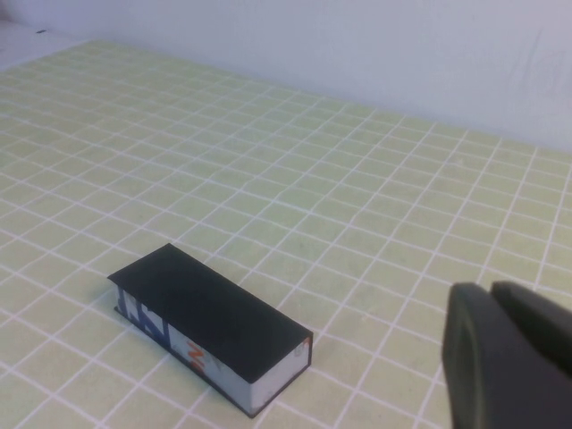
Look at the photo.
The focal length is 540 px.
Check: point (464, 131) nearer than 2000 millimeters to camera?
Yep

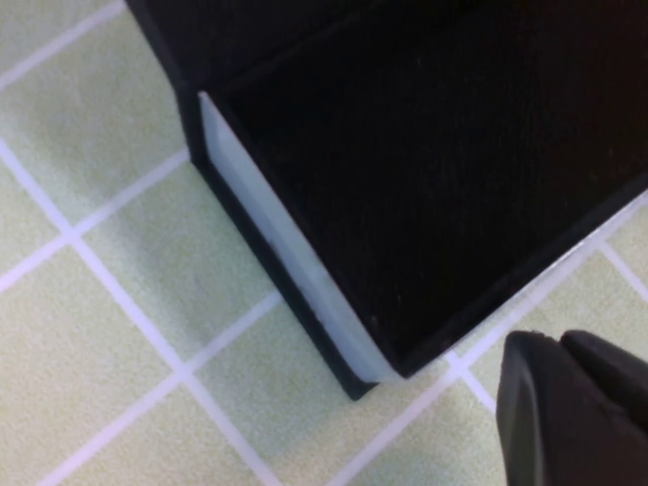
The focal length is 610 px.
Check: point (359, 369) nearer than 97 millimeters to camera?
Nope

